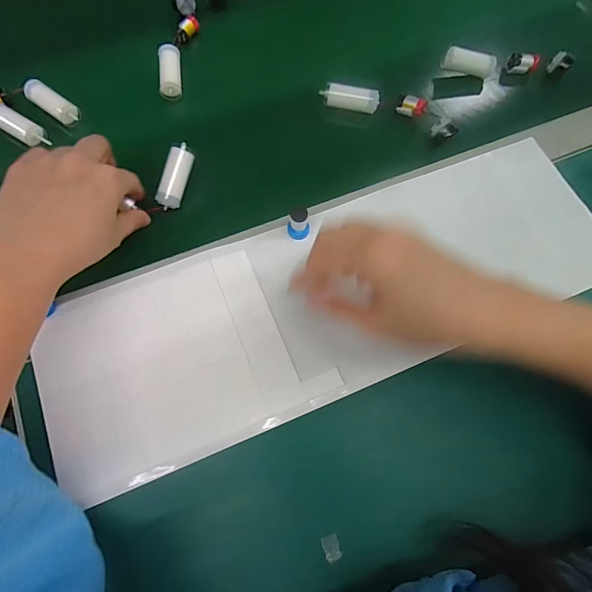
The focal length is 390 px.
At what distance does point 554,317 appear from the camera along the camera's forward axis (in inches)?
8.80

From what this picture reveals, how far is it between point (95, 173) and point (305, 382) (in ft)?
0.68

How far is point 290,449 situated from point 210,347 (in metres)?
0.13

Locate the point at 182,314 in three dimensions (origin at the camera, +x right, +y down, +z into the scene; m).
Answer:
(-0.090, 0.015, 0.310)

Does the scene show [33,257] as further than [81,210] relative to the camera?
No

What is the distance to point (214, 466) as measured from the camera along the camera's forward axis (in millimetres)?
330

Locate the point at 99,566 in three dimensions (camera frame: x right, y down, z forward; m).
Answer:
(-0.111, 0.153, 0.221)

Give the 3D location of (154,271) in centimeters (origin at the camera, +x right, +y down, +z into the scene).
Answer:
(-11.6, -2.0, 31.9)

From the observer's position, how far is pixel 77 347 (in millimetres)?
293

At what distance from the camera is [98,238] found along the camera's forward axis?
0.877ft

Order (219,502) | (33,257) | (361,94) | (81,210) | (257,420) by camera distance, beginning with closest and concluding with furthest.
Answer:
(33,257), (81,210), (257,420), (219,502), (361,94)

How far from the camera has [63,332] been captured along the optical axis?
0.29 metres

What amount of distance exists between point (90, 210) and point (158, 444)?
16.8 cm

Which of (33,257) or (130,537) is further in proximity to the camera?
(130,537)

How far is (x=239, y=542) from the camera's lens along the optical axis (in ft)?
1.01

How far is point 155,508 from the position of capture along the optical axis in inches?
11.51

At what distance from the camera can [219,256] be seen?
1.060 ft

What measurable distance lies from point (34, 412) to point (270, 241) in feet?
0.71

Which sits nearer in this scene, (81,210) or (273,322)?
(81,210)

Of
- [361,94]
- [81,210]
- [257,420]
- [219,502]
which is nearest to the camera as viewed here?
[81,210]

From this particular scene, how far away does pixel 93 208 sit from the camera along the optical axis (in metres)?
0.26

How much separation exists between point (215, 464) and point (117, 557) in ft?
0.30

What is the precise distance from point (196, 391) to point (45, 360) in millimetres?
113
